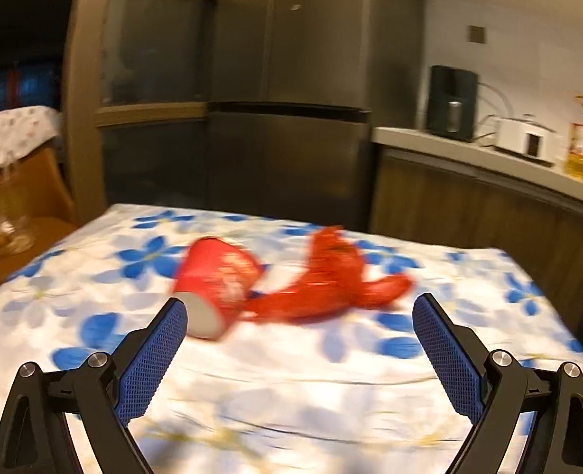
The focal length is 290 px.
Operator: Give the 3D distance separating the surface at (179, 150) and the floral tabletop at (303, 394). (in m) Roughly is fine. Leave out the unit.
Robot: 1.21
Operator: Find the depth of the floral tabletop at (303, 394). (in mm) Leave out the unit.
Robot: 187
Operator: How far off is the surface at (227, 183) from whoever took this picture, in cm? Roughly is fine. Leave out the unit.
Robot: 118
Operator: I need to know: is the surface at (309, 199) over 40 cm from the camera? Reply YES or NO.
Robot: YES
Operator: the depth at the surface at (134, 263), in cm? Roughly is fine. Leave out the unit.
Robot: 31
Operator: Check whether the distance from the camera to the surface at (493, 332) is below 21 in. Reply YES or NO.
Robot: YES
